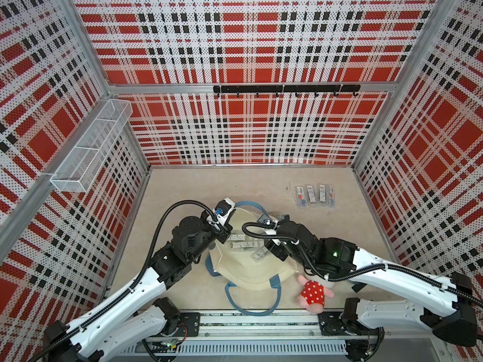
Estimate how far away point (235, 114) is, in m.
1.047
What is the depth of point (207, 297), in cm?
81.3
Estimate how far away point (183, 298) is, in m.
0.816
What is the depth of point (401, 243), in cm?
93.3
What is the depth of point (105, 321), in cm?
42.8
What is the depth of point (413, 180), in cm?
86.2
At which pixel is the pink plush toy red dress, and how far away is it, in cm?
(313, 296), 75.2 cm
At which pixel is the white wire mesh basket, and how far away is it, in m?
(77, 173), 0.694 m
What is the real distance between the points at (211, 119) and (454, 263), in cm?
106.0
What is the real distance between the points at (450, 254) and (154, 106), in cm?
124.2
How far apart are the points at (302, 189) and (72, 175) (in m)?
0.934
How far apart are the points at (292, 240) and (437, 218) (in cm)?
61.8
